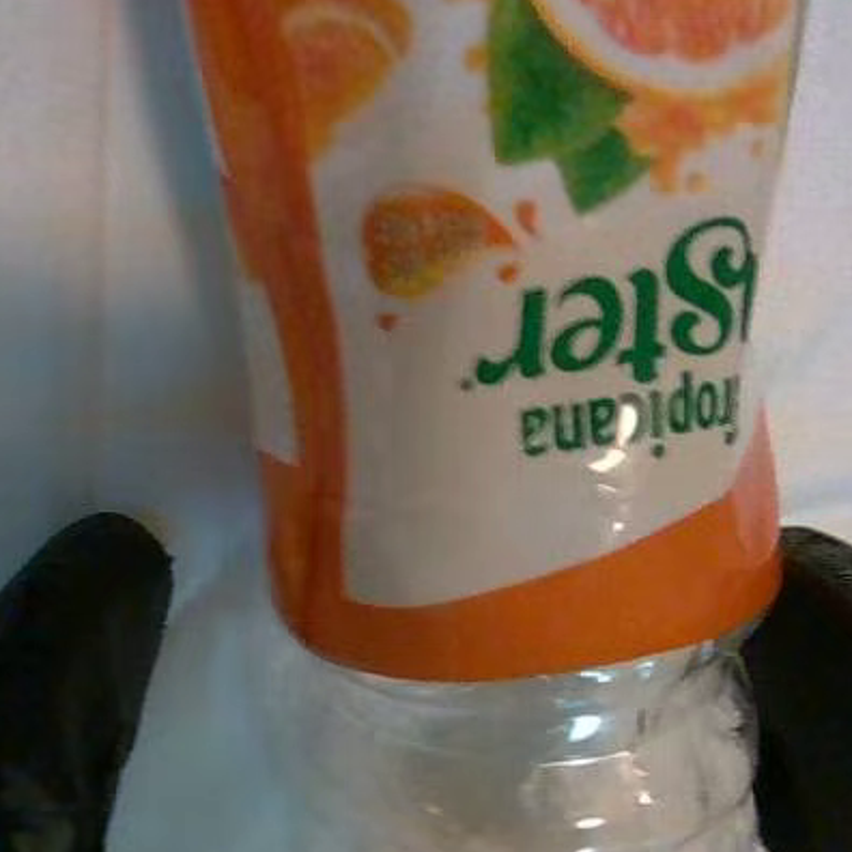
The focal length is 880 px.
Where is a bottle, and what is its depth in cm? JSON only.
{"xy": [495, 188], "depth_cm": 6.2}
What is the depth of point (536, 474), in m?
0.067
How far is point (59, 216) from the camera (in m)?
0.091
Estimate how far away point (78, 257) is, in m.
0.092
